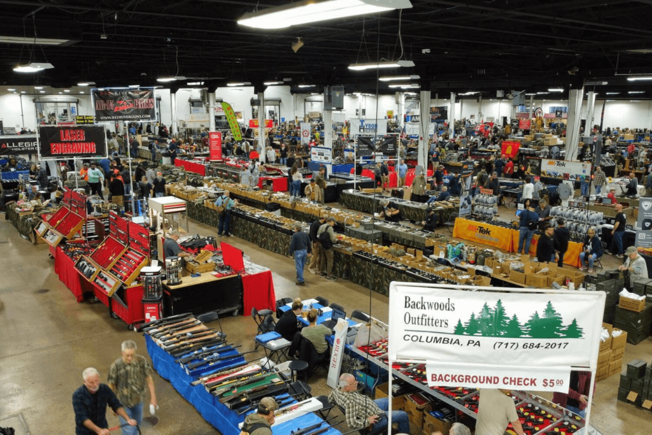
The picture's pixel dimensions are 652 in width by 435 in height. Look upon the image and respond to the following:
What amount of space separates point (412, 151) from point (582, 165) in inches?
740

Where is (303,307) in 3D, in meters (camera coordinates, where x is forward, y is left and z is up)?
(8.41, 0.36, -1.43)

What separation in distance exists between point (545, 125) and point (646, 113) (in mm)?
8042

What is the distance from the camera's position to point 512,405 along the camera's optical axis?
489 centimetres

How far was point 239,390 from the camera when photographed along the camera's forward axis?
6.02 metres

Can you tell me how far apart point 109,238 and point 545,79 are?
19.7m

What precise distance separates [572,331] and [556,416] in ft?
7.26

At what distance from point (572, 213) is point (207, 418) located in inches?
443

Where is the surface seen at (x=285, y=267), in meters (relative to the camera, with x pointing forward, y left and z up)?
(12.44, 0.96, -1.19)

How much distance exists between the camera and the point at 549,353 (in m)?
3.81

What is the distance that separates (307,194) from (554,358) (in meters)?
13.5

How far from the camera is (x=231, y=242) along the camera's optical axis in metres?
14.6

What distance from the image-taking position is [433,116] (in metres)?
41.7

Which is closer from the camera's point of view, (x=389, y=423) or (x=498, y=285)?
(x=389, y=423)

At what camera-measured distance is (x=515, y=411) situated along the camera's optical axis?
4.88 metres

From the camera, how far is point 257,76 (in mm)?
25391

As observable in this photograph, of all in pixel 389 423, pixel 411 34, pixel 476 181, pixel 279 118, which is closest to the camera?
pixel 389 423

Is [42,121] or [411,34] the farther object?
[42,121]

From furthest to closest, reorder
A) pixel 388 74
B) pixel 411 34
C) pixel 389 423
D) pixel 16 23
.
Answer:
pixel 388 74, pixel 411 34, pixel 16 23, pixel 389 423

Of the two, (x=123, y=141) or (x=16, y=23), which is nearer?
(x=16, y=23)

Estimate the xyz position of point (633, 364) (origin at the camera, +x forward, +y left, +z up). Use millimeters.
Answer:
(6980, -4077, -1952)

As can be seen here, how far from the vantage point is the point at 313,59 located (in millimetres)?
19750

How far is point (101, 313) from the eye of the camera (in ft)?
32.6
